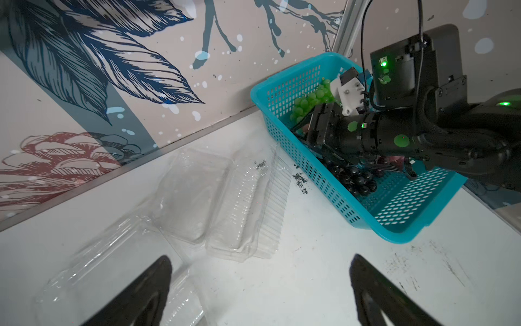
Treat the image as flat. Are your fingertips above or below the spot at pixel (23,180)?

below

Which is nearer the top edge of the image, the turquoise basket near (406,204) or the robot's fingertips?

the turquoise basket near (406,204)

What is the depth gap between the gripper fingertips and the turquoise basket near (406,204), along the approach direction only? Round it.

18 cm

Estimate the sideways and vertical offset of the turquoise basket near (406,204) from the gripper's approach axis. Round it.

24 cm right / 11 cm down

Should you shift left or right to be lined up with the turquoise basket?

right

